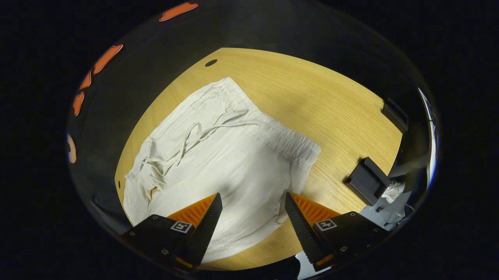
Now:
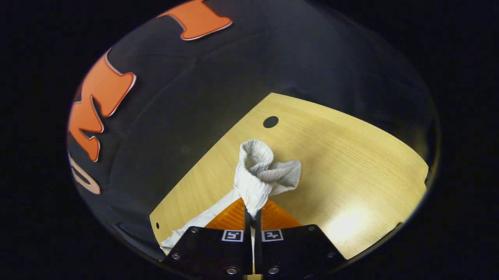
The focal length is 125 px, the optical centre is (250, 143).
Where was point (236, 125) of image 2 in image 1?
[188, 70]
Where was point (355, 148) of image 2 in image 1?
[291, 70]
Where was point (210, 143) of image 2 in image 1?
[163, 86]
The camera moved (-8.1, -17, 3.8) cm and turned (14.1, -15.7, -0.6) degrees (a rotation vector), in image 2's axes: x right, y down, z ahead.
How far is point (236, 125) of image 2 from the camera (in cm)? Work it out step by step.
Same point in image 1: (188, 70)
Lens distortion: too large to triangulate
Estimated depth ≈ 53.8 cm
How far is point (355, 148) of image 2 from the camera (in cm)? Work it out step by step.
Same point in image 1: (291, 70)
Lens distortion: too large to triangulate
Estimated depth ≈ 23.7 cm
